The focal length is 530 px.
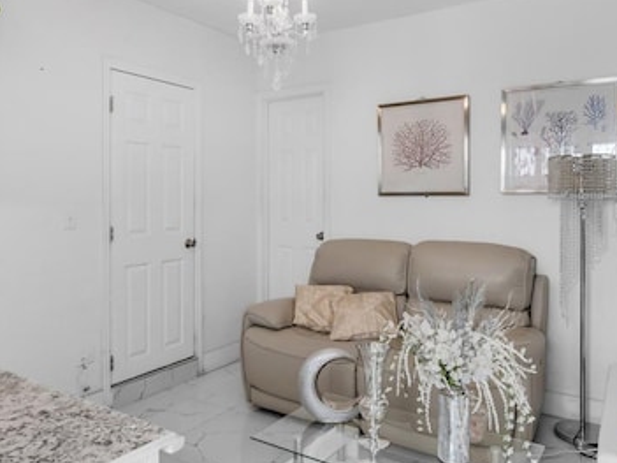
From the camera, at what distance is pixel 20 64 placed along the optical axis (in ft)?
9.19

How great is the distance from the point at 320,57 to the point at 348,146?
76 cm

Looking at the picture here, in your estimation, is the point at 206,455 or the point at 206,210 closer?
the point at 206,455

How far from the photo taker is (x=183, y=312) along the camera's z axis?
12.7 ft

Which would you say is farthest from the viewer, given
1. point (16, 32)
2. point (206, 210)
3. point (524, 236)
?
point (206, 210)

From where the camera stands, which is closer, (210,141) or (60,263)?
(60,263)

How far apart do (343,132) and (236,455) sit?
237 cm

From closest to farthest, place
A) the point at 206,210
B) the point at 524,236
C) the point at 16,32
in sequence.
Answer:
the point at 16,32
the point at 524,236
the point at 206,210

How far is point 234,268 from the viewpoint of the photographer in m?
4.31

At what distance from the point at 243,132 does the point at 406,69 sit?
1414mm

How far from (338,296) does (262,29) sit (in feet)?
6.03

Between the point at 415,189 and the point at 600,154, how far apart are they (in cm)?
117

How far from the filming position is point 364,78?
3.93 m

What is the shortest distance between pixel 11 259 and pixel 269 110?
91.3 inches

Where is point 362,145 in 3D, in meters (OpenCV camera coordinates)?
(0.41, -0.66, 3.97)

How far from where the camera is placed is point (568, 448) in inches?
112

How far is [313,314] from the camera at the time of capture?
11.1 feet

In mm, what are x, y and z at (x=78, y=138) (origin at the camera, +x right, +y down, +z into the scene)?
(-1379, -563, 3130)

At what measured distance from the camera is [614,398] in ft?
8.17

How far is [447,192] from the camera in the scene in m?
3.59

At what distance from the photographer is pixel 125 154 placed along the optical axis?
3.42m

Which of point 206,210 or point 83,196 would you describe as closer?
point 83,196

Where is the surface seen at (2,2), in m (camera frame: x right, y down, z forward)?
(-1.61, -1.21, 2.70)
